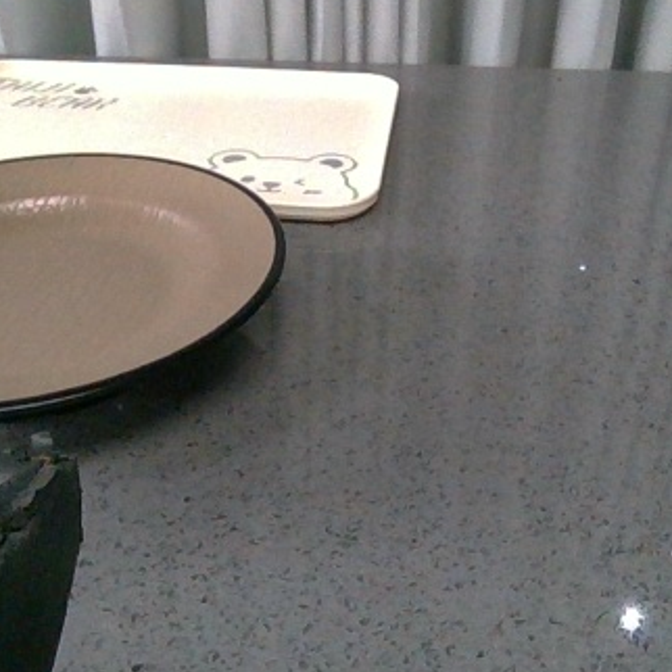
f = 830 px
How big is the sideways gap from the hand to the plate located at (13, 286), and which way, in centimeters?
left: 15.8 centimeters
Approach-axis distance from fingertips to the plate located at (13, 286), please. In centimeters, please.
26.1 centimeters
